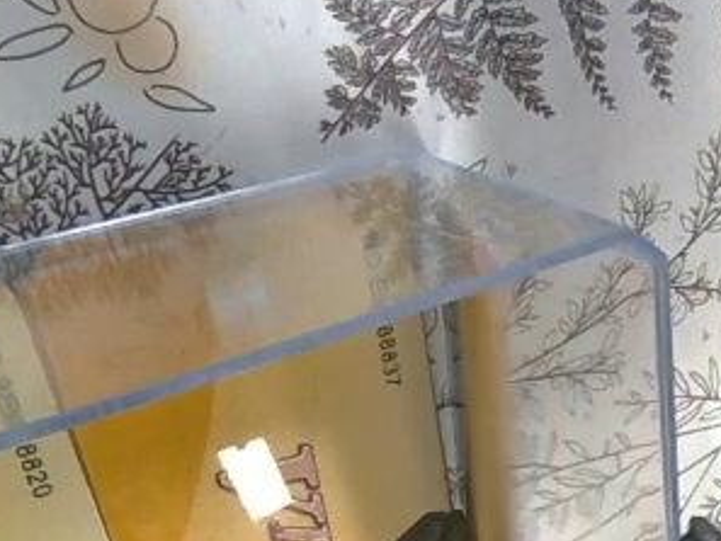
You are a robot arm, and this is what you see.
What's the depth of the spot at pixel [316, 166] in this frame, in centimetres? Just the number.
17.0
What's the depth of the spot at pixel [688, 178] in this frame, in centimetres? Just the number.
19.6
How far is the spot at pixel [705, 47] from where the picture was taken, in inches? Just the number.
7.5
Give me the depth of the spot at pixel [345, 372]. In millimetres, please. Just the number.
172
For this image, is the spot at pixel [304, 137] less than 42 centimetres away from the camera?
yes
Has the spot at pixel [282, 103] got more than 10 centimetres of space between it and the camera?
yes
